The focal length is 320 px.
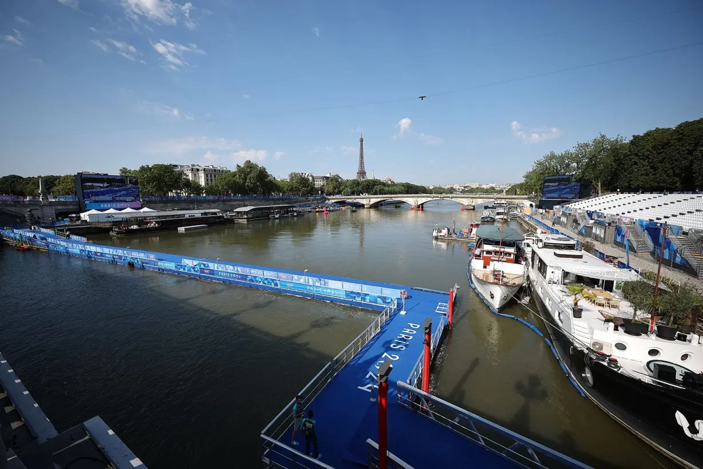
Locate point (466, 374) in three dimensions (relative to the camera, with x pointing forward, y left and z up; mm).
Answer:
(14023, -5088, -6199)

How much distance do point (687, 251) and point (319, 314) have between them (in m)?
27.0

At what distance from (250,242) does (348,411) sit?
42212mm

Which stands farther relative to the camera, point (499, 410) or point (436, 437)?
point (499, 410)

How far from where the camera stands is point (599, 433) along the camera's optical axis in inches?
430

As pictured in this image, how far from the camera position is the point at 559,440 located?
34.7ft

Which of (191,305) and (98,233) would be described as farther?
(98,233)

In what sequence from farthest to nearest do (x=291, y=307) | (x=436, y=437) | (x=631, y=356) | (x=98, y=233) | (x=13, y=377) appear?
(x=98, y=233), (x=291, y=307), (x=631, y=356), (x=436, y=437), (x=13, y=377)

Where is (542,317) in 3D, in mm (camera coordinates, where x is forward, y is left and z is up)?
(17766, -10701, -4623)

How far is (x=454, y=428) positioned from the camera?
956 centimetres

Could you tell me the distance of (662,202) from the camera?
1388 inches

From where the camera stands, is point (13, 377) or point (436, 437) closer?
point (13, 377)

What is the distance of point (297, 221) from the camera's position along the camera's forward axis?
78.8m

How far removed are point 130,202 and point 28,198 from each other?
1640 cm

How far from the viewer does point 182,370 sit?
14.2m

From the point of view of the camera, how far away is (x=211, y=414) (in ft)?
38.0

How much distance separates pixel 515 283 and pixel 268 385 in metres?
17.4

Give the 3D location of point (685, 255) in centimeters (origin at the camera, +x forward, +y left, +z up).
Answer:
(2297, -2417, -151)

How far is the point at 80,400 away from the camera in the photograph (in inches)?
488

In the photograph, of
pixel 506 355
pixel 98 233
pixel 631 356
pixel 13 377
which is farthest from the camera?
pixel 98 233

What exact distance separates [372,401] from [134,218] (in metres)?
63.5

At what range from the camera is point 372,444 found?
24.9 feet

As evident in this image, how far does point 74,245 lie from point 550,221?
7116 cm
